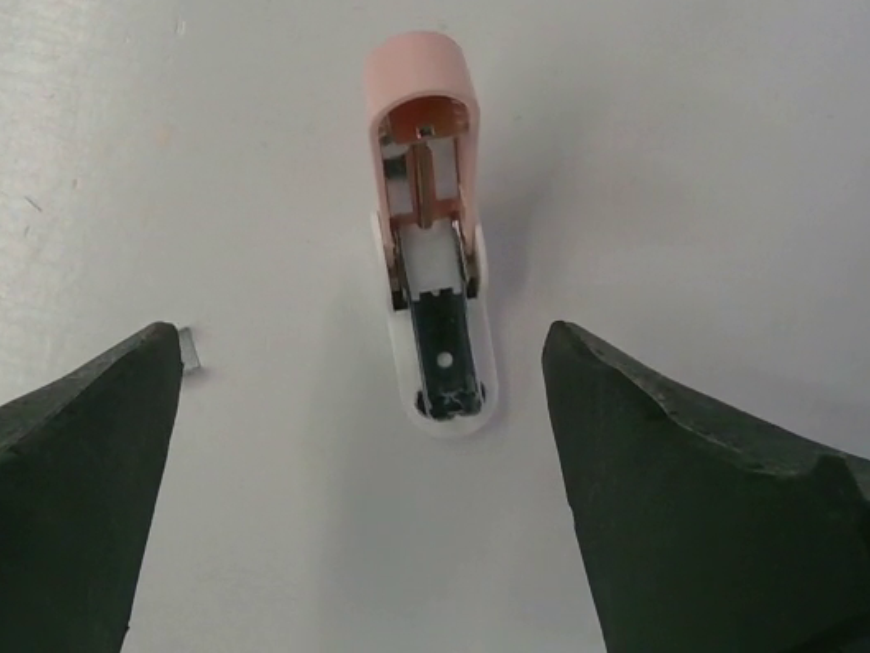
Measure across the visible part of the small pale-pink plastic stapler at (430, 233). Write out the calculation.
Physical size ≈ 2.6 cm
Edges: (377, 238), (481, 230)
Size in the image = √((481 - 377)² + (238 - 230)²) = 104 px
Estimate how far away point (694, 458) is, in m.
0.083
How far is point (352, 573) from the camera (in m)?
0.209
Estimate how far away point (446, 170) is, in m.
0.162
